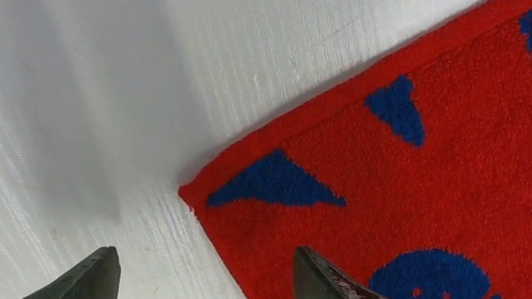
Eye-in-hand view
* **camera range to the red towel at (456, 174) (m):** 0.166
* **required lateral move for the red towel:** right
